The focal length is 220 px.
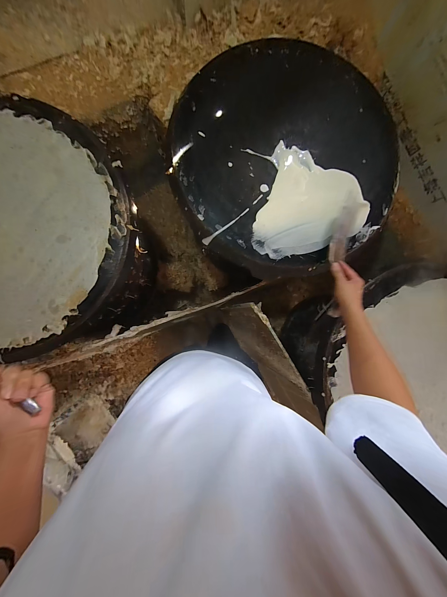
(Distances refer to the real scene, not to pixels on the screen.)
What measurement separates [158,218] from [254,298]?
0.663 meters

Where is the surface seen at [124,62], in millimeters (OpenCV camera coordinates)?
(-297, -706, 654)

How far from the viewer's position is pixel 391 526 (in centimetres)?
14.5

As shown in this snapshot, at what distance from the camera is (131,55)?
653mm

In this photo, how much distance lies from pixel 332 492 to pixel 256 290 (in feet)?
3.541

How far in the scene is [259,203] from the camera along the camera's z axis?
54.8cm

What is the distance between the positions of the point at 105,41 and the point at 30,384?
90.7 centimetres

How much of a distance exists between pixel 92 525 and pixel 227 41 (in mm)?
1044

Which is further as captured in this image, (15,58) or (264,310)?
(264,310)

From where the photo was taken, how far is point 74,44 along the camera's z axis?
0.616 metres

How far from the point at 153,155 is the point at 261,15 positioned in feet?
1.967

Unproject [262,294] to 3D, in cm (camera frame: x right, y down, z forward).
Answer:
(21.9, -2.3, 122.2)

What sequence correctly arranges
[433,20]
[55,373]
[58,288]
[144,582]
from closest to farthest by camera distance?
1. [144,582]
2. [58,288]
3. [433,20]
4. [55,373]

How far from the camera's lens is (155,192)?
3.588ft

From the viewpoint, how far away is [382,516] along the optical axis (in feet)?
0.495

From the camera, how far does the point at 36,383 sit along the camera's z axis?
0.293 meters

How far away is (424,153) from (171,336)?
1303mm

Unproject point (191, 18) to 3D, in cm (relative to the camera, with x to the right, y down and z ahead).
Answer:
(-9.3, -81.1, 63.1)

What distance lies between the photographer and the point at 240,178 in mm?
544

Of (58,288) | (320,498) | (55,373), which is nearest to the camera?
(320,498)

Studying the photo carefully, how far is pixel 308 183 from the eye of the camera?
541mm

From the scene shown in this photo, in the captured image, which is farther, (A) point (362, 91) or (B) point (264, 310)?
(B) point (264, 310)

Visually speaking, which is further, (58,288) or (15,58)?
(15,58)
